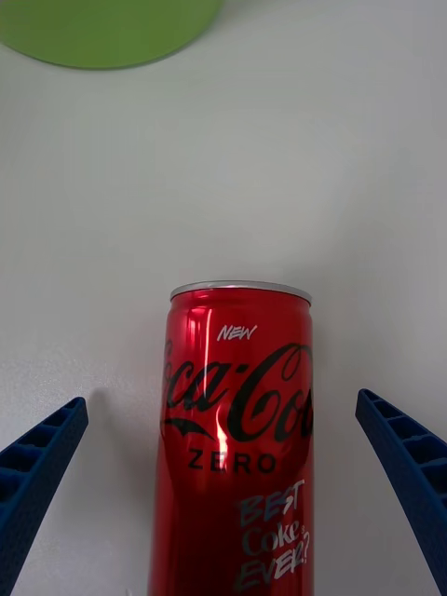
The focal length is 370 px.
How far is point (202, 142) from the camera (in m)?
0.177
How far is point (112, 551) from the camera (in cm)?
13.5
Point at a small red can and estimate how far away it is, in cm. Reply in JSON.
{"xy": [235, 468], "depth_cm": 10.0}
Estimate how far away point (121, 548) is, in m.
0.135
